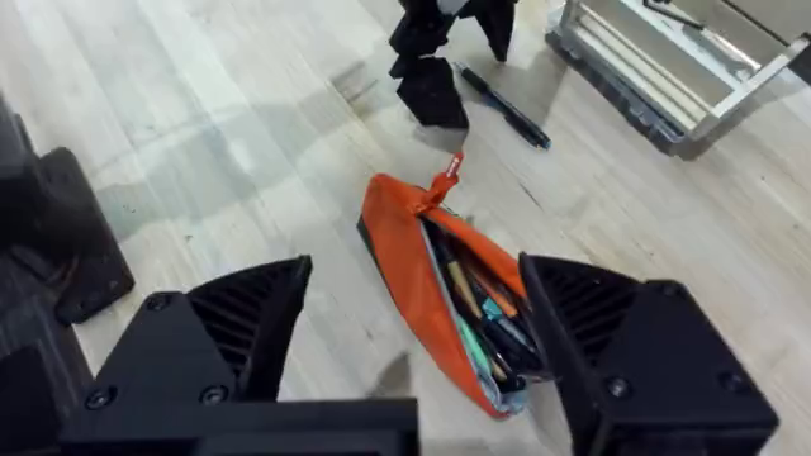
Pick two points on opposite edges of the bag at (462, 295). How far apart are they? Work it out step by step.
Actual span: about 20.3 cm
Edge pixels: (406, 183), (520, 411)
Apparent span = sqrt((520 - 406)^2 + (411 - 183)^2) = 255 px
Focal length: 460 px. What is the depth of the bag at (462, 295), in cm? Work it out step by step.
Depth = focal length * actual span / apparent span = 460 * 20.3 / 255 = 36.6 cm
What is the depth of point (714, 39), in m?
0.463
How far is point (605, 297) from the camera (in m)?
0.142
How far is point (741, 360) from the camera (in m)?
0.403
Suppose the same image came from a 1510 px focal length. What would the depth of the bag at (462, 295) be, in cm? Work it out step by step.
Depth = focal length * actual span / apparent span = 1510 * 20.3 / 255 = 120.2 cm
